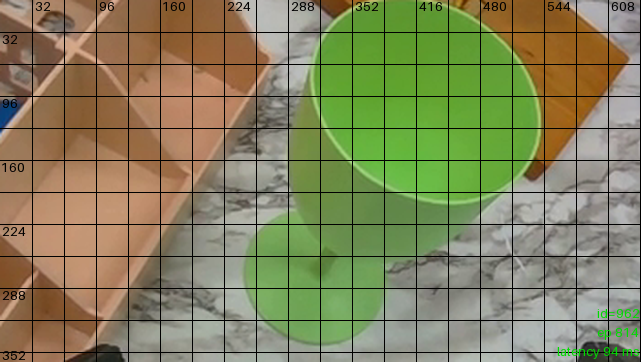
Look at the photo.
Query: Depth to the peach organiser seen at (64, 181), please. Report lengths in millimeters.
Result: 374 millimetres
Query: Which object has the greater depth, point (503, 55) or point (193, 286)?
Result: point (193, 286)
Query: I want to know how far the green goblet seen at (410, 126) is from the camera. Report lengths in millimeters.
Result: 331 millimetres
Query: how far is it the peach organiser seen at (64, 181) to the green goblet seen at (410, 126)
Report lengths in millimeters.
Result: 162 millimetres
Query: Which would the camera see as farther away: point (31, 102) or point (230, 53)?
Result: point (230, 53)
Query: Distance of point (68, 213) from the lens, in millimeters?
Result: 368 millimetres
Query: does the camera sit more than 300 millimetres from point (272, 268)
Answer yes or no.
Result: yes
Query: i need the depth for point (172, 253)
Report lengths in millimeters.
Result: 396 millimetres
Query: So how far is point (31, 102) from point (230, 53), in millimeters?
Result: 133 millimetres
